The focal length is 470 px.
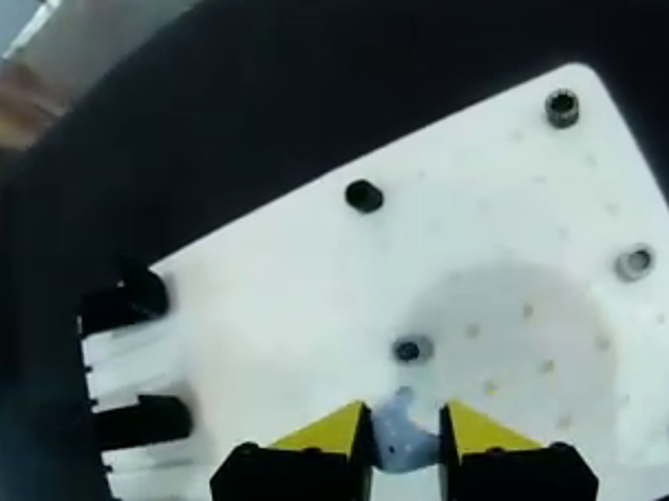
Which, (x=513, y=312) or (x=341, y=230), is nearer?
(x=513, y=312)

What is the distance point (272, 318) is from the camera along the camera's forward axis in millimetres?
187

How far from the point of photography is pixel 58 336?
27.7 centimetres

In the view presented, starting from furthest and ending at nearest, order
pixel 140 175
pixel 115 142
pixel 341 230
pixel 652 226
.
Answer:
1. pixel 115 142
2. pixel 140 175
3. pixel 341 230
4. pixel 652 226

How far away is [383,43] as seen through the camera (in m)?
0.198

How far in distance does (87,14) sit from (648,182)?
2806 millimetres

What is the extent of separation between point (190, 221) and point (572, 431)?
7.61 inches

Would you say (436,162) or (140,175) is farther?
(140,175)

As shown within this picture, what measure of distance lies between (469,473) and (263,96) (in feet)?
0.646

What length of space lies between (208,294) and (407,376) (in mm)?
99

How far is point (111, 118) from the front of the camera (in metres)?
0.296

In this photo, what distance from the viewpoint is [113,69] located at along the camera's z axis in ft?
1.036

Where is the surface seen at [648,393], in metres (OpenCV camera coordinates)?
(0.094, 0.046, 0.116)

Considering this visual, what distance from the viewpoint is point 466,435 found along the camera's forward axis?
96 millimetres

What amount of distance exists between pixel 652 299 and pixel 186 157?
226mm

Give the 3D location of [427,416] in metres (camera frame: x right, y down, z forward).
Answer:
(0.030, 0.056, 0.149)

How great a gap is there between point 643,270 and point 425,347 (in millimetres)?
77

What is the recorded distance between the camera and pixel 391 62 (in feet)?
0.633

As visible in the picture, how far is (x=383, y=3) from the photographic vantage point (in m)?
0.204

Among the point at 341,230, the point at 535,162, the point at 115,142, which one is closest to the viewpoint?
the point at 535,162

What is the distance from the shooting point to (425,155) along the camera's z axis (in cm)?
16.8

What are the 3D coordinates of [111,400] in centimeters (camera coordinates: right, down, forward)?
(-12.8, 8.2, 23.2)
